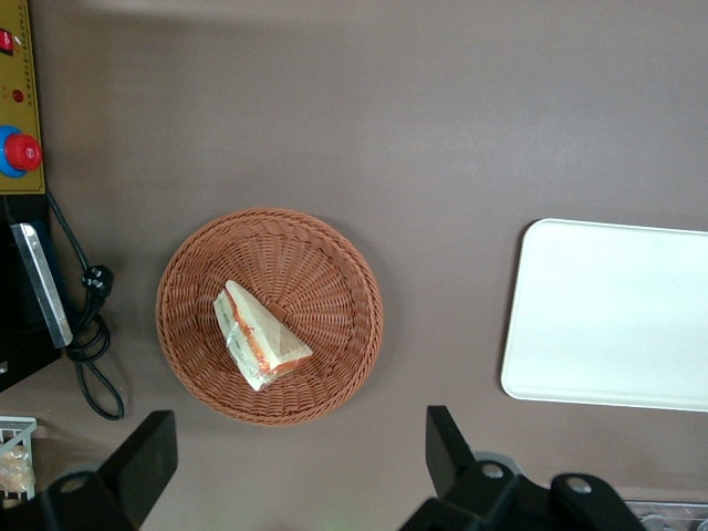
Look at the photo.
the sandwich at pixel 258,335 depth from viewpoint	20.2 in.
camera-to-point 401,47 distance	21.5 in.
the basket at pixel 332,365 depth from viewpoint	23.9 in.
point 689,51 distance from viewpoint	21.6 in.
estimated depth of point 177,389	24.9 in.
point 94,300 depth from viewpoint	23.1 in.
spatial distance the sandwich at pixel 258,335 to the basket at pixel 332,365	5.4 in.
